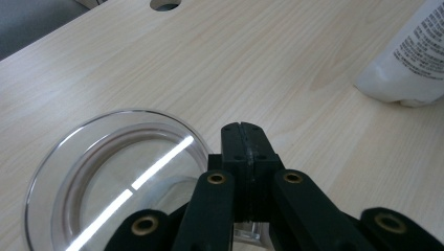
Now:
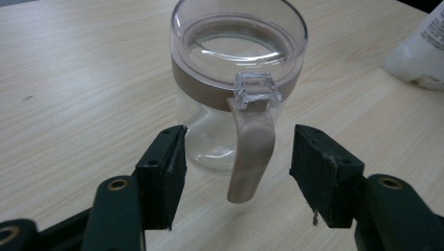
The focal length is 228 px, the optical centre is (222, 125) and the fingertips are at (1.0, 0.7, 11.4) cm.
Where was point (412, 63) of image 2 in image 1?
[389, 87]
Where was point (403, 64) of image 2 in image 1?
[379, 87]
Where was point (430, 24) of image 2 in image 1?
[404, 43]
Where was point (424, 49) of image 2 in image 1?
[401, 73]
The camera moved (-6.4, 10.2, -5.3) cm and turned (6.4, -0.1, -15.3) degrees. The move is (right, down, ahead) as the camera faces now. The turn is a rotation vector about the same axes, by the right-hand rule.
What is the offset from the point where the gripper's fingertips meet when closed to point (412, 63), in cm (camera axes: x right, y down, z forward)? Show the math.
Match in image 1: (389, 87)
Lens distortion: small
With the camera's turn undone = (389, 87) rotated by (-6.4, 0.1, 15.3) degrees = (390, 158)
Parallax in y = 158 - 63 = 95 px
Pixels from centre = 158 - 125 = 33 px
Depth = (focal length · move down - pixels from centre · move ahead) / parallax = (228 · 10.2 - 33 · (-5.3)) / 95 = (2325.6 - (-174.9)) / 95 = 2500.5 / 95 = 26.3 cm
Right of the camera ≈ 22.2 cm
Down from the camera ≈ -7.3 cm
Offset = (right, down, depth) - fingertips = (22.2, -7.3, 26.3) - (1.0, 0.7, 11.4) = (21.2, -8.0, 14.9) cm
If I closed now, would that point be between the fingertips? no
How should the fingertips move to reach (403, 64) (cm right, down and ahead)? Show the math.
Match in image 1: (379, 87)
Lens distortion: small
With the camera's turn undone = (379, 87) rotated by (-6.4, 0.1, 15.3) degrees = (380, 155)
Parallax in y = 155 - 64 = 91 px
Pixels from centre = 155 - 125 = 30 px
Depth = (focal length · move down - pixels from centre · move ahead) / parallax = (228 · 10.2 - 30 · (-5.3)) / 91 = (2325.6 - (-159)) / 91 = 2484.6 / 91 = 27.3 cm
Right of the camera ≈ 22.0 cm
Down from the camera ≈ -7.5 cm
Offset = (right, down, depth) - fingertips = (22.0, -7.5, 27.3) - (1.0, 0.7, 11.4) = (21.0, -8.2, 15.9) cm
If I closed now, would that point be between the fingertips? no
